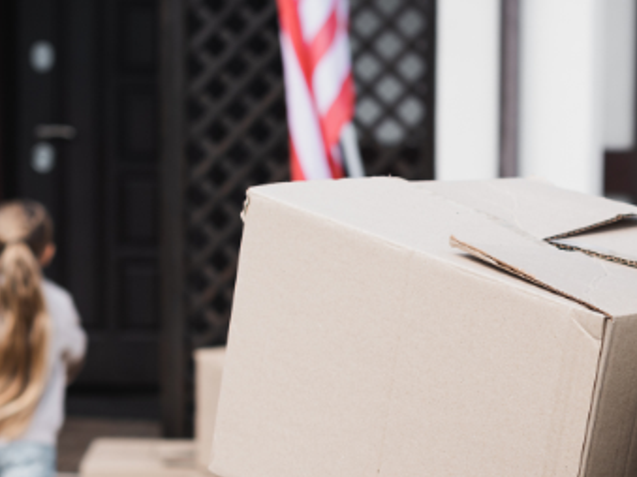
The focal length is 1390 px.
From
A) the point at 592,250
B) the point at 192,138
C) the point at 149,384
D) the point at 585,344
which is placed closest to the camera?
the point at 585,344

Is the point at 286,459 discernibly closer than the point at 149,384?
Yes

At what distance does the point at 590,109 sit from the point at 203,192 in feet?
4.89

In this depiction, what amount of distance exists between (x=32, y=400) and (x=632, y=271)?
2550mm

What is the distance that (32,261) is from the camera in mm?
3739

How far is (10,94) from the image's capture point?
22.9ft

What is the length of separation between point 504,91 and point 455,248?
3.76 metres

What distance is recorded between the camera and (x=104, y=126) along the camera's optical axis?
6921mm

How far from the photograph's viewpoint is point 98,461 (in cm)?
495

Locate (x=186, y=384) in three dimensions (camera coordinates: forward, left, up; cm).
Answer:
(526, 49, -55)

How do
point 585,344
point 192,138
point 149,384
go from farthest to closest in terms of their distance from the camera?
point 149,384 → point 192,138 → point 585,344

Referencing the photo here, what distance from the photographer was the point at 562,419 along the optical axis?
1314mm

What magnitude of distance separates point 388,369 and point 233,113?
4.36 meters

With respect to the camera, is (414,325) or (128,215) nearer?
(414,325)

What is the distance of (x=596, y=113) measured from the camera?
5330mm

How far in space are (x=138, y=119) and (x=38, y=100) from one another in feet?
1.60

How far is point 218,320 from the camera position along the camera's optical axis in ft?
17.2

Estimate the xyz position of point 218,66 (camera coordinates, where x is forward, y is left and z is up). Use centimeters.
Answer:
(522, 36, 63)

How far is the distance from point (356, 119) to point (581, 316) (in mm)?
4146

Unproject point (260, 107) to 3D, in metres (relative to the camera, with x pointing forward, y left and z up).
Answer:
(5.22, 0.21, 0.48)

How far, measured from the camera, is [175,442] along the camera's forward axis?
5217mm

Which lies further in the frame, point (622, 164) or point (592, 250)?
point (622, 164)

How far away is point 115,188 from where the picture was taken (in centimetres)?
694
